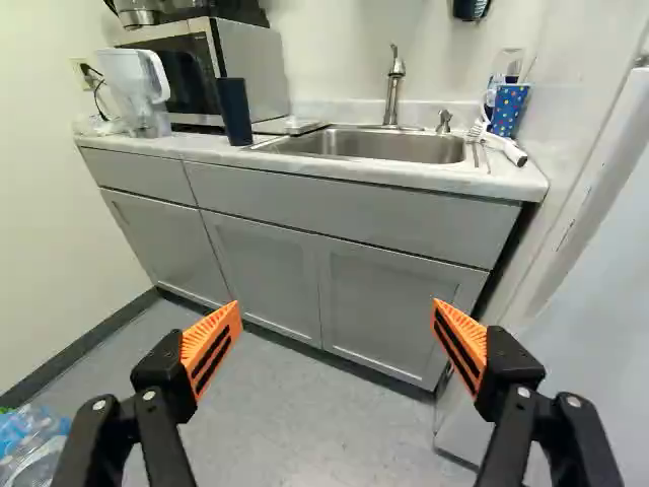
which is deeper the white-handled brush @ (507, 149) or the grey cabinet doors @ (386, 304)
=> the grey cabinet doors
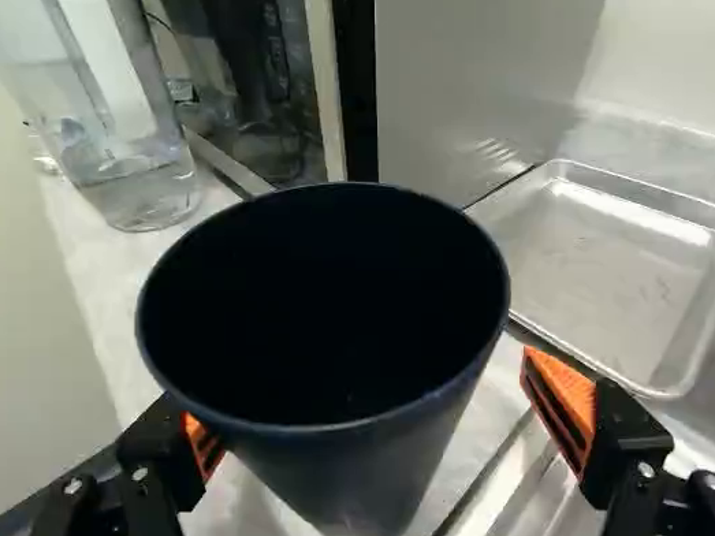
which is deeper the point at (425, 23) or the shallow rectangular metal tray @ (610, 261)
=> the shallow rectangular metal tray @ (610, 261)
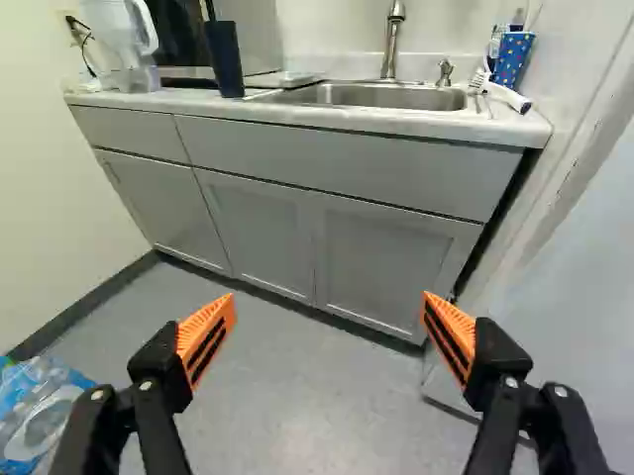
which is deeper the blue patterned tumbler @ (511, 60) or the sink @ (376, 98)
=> the sink
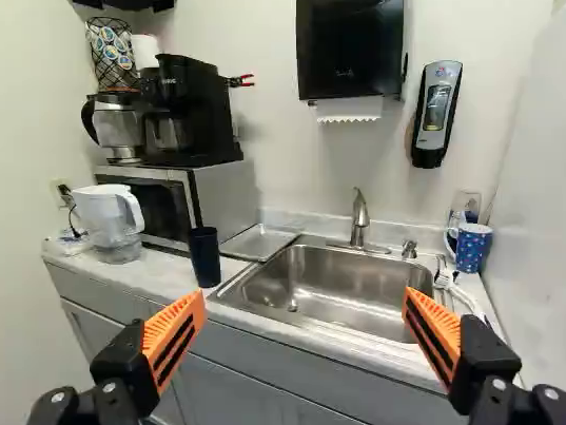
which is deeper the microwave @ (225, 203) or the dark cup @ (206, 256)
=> the microwave
